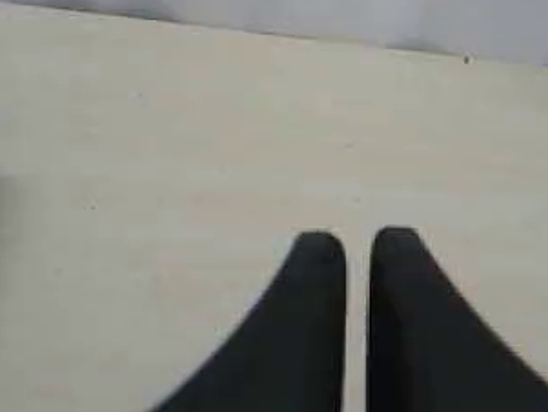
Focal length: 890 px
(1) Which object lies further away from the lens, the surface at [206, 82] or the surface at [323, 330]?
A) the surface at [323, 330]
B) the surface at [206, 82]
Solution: B) the surface at [206, 82]
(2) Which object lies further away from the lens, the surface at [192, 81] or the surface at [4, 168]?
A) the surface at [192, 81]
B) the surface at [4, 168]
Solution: A) the surface at [192, 81]
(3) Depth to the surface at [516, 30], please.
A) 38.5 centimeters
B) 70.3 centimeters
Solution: B) 70.3 centimeters
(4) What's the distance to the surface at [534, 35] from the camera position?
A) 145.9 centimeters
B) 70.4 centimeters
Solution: B) 70.4 centimeters
